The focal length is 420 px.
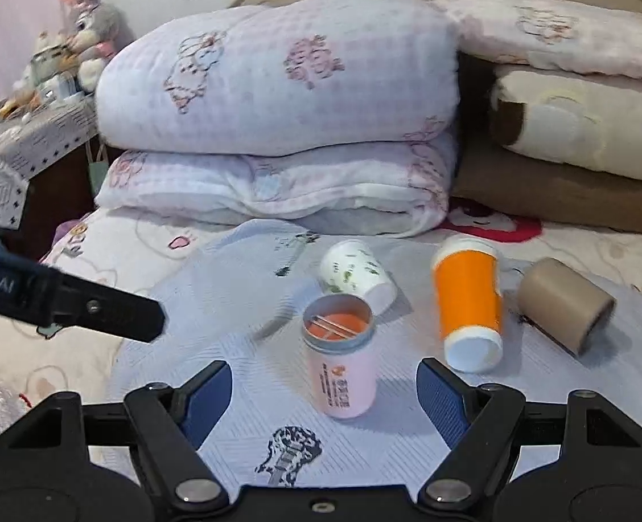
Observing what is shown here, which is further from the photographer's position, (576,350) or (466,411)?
(576,350)

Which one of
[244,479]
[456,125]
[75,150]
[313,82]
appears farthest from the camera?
[75,150]

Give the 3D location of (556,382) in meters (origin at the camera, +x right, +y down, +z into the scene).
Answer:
(0.247, 0.126, 0.382)

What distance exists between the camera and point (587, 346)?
0.397m

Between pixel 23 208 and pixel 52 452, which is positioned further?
pixel 23 208

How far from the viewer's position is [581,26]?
50.6 cm

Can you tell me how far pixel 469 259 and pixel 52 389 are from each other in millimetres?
539

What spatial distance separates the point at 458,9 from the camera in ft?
1.853

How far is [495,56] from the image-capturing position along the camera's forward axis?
1.892 feet

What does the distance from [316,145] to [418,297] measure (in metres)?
0.284

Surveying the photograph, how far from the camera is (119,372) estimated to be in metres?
0.455

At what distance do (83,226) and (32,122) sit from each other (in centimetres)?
71.5

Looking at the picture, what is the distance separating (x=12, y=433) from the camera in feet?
0.206

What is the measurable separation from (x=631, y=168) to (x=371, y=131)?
436mm

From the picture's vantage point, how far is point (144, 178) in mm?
712

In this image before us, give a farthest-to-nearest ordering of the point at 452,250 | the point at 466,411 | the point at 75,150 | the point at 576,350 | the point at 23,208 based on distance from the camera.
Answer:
the point at 75,150, the point at 23,208, the point at 452,250, the point at 576,350, the point at 466,411

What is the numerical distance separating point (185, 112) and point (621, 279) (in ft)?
2.376

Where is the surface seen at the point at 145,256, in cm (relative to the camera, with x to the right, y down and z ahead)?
(-30.2, -1.0, 68.8)

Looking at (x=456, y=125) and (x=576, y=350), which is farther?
(x=456, y=125)

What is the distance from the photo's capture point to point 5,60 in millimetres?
1582

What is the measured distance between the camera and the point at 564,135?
1.809 feet

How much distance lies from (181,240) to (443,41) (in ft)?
1.739

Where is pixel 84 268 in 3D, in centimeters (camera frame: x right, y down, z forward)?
(-41.9, 1.1, 66.8)
